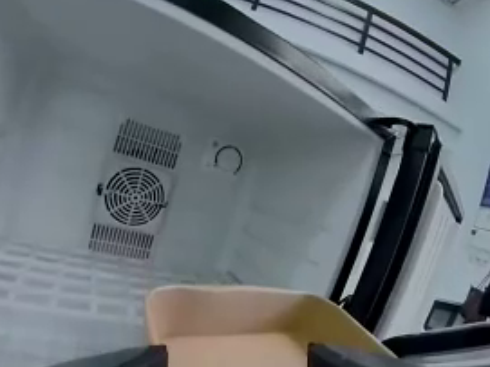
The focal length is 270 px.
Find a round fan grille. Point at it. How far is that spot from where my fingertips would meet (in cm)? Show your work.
Where the fingertips would meet: pixel (255, 338), depth ~ 11.0 cm
Round fan grille: pixel (132, 196), depth ~ 35.0 cm
Ahead = object depth - fingertip depth = 35.0 - 11.0 = 24.0 cm
Right of the fingertips ~ -14.6 cm
Down from the fingertips ~ -7.6 cm
Straight-line distance = sqrt(ahead**2 + right**2 + down**2) = sqrt(24.0**2 + (-14.6)**2 + (-7.6)**2) = 29.1 cm
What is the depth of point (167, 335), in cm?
13.8
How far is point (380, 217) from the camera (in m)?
0.270
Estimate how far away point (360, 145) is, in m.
0.269
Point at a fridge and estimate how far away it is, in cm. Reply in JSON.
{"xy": [89, 132], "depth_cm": 31.6}
